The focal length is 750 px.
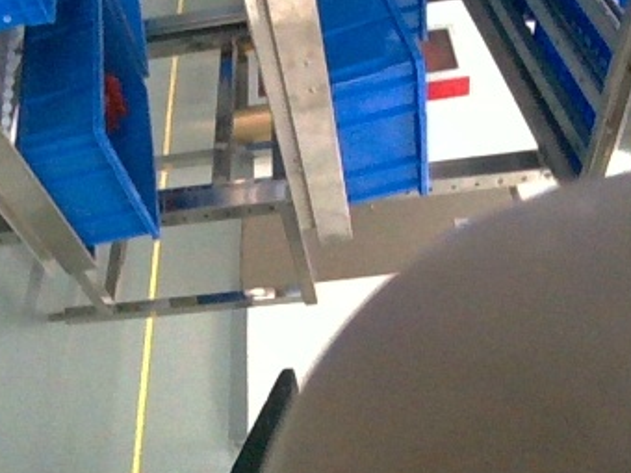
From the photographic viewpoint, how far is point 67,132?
1.274 m

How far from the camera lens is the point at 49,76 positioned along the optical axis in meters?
1.369

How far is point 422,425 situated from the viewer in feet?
0.235

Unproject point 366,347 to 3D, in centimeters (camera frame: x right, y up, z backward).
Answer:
(0.5, -1.2, -8.1)

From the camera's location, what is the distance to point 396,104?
1231 millimetres

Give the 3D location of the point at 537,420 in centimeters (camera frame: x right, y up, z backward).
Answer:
(2.0, -1.6, -6.7)

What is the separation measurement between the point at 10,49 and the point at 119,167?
313 millimetres

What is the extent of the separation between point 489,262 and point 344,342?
1.9 centimetres

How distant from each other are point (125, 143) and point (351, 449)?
1.669 m

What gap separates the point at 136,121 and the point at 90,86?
368 mm

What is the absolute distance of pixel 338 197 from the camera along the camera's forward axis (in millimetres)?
1332

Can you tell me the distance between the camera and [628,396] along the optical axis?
0.216 ft

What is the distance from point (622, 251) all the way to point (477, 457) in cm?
2.6

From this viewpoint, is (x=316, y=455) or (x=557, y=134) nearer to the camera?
(x=316, y=455)

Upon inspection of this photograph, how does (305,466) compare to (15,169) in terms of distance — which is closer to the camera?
(305,466)

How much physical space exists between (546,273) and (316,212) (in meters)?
1.289

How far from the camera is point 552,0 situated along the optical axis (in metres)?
1.446

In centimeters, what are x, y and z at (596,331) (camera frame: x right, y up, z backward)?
(2.6, -0.9, -7.0)

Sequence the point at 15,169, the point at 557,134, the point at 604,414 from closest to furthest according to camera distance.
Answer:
the point at 604,414 → the point at 15,169 → the point at 557,134

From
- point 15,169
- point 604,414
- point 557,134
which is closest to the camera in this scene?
point 604,414

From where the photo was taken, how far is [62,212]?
1.413 metres

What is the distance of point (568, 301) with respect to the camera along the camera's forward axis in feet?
0.242
